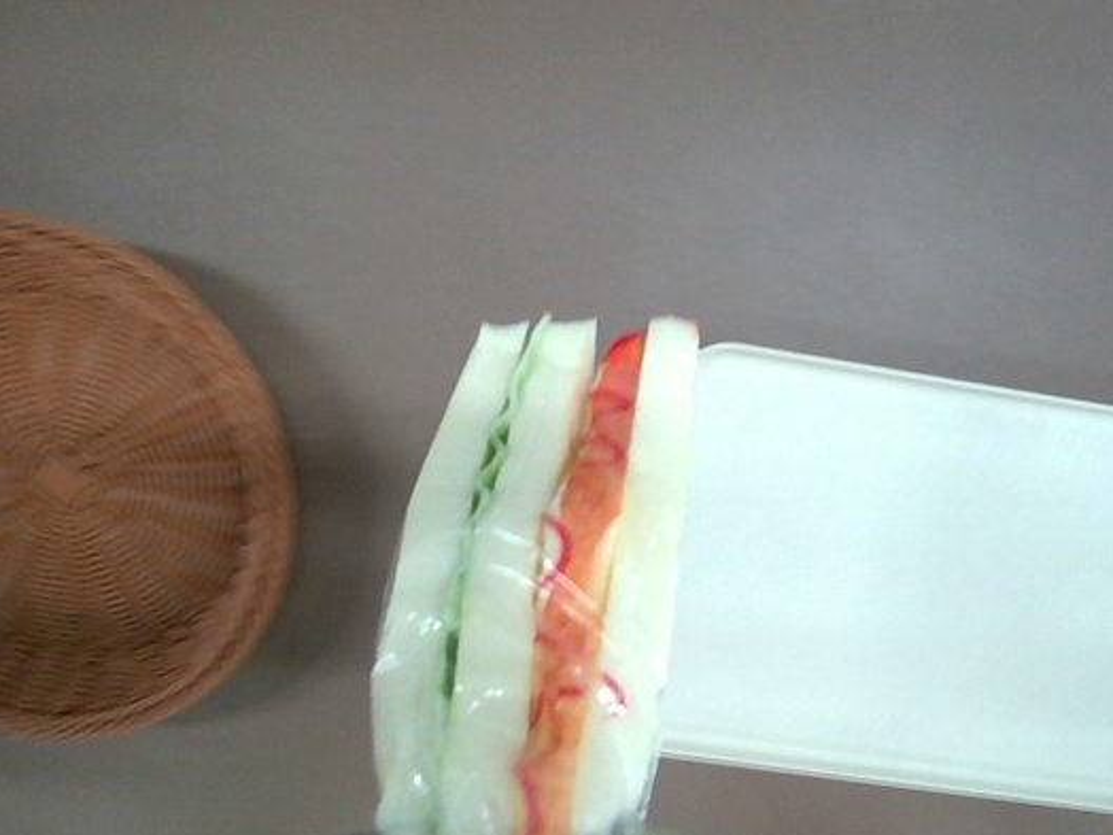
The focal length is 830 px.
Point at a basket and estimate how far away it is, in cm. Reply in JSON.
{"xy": [115, 508], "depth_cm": 49.0}
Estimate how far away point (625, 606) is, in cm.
14.2
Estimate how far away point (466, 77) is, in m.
0.454
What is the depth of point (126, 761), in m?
0.541
